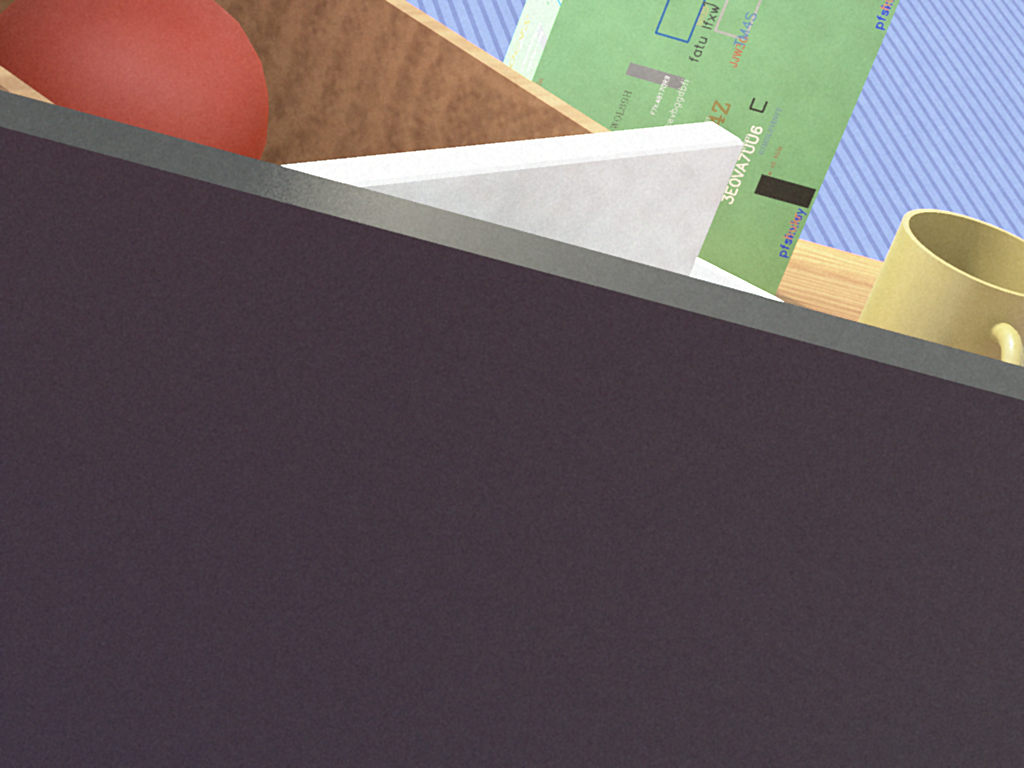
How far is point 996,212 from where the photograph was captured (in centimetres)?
508.3

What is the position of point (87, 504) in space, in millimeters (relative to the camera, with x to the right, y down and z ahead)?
(-92, 26, 759)

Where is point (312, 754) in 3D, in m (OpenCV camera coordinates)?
(-0.046, 0.085, 0.797)

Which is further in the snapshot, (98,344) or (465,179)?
(465,179)

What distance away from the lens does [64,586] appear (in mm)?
768

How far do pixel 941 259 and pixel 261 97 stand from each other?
2.415ft

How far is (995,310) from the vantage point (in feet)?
5.296

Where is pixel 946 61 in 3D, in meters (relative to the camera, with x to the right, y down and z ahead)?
(0.710, -0.527, 5.698)

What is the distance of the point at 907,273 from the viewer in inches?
64.18

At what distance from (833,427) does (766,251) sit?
977mm

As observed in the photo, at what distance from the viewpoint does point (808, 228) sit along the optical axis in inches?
186.33

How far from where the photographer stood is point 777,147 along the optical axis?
5.659 ft

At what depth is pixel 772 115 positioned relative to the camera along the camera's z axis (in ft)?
5.631

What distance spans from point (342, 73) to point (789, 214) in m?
0.774

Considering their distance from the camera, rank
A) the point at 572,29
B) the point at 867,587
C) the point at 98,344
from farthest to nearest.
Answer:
the point at 572,29 → the point at 867,587 → the point at 98,344

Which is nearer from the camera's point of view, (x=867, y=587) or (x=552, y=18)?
(x=867, y=587)

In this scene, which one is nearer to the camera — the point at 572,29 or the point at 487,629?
the point at 487,629

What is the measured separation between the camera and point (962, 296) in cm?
161.4

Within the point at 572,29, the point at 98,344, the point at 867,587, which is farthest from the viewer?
the point at 572,29

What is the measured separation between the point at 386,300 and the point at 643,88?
3.165 ft

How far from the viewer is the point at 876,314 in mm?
1648

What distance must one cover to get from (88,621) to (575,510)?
0.364 feet

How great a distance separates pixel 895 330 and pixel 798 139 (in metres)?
0.136
